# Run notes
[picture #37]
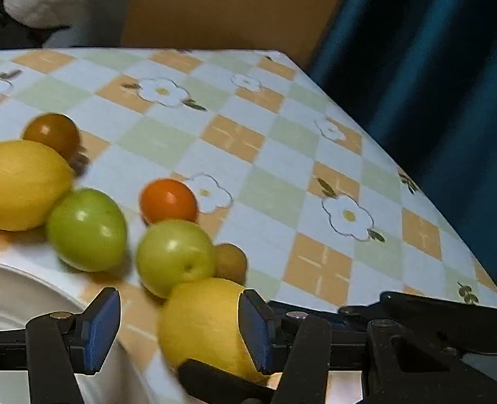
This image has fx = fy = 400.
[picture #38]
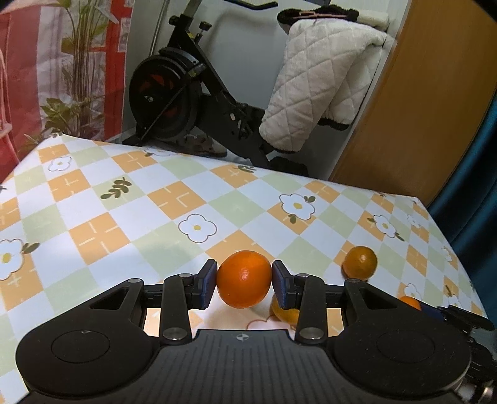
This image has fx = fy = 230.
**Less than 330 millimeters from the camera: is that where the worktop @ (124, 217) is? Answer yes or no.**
yes

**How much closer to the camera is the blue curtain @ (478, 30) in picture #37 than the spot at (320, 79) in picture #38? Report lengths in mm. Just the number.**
134

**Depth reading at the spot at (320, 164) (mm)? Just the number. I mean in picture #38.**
1140

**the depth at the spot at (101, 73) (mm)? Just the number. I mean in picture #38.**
625

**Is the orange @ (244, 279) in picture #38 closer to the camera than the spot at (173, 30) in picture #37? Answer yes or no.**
yes

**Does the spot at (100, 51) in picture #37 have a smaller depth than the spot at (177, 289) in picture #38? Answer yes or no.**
no

